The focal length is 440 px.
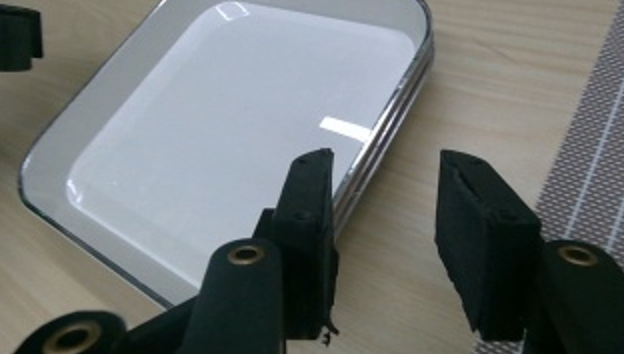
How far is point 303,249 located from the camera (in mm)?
76

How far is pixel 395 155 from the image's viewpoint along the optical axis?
0.582 feet

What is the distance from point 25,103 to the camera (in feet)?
0.922

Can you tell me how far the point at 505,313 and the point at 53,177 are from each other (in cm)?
20.9

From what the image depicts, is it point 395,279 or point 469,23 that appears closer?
point 395,279

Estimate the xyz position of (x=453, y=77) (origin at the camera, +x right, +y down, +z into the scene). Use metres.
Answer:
(0.063, -0.044, 0.186)

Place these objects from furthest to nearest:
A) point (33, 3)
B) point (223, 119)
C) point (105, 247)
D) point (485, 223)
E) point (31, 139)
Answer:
point (33, 3) → point (31, 139) → point (223, 119) → point (105, 247) → point (485, 223)

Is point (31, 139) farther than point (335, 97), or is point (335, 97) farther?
point (31, 139)

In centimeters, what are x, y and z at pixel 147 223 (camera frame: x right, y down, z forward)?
(-7.1, 2.0, 19.7)

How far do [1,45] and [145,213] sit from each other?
0.306ft

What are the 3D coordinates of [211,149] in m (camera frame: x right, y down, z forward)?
(-0.046, -0.013, 0.205)

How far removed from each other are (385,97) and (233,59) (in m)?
0.090

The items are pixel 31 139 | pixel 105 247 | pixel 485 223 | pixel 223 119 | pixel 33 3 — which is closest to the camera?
pixel 485 223

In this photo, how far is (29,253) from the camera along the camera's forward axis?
0.715 feet

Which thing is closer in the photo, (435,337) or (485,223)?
(485,223)

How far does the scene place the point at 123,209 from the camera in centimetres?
20.5

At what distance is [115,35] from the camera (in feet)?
0.943

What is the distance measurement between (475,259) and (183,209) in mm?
149

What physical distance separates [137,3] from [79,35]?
0.045m

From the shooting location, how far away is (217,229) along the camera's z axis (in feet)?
0.600

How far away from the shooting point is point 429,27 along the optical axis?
0.533 ft

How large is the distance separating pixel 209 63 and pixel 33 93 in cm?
12.9

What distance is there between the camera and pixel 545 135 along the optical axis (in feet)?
0.524
